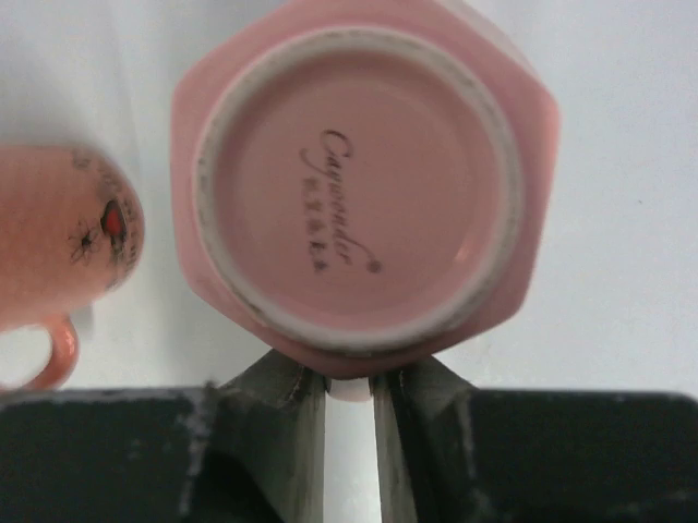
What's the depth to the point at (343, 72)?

72 mm

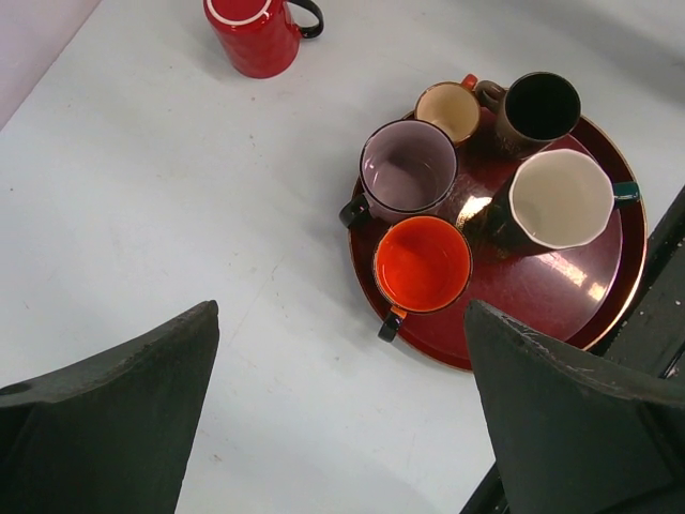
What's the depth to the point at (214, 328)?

146 mm

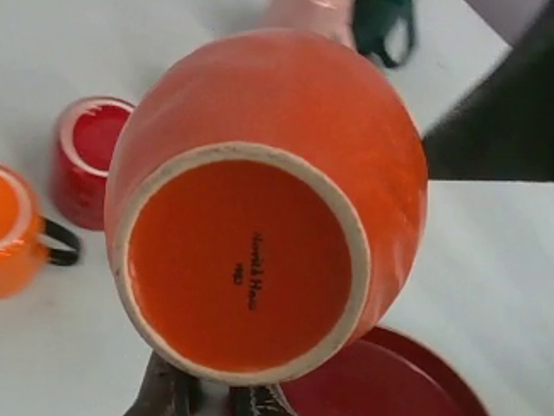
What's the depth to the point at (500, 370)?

644 mm

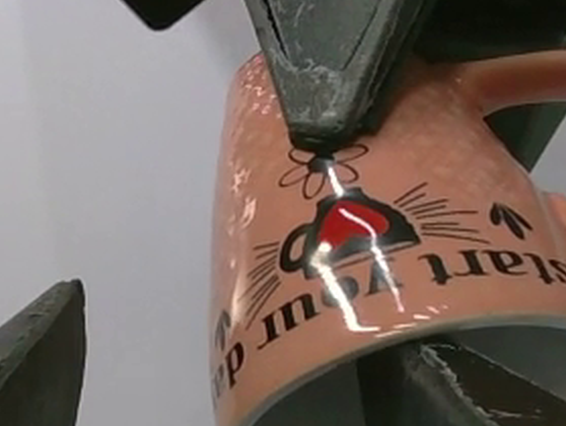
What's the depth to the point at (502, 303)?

117 mm

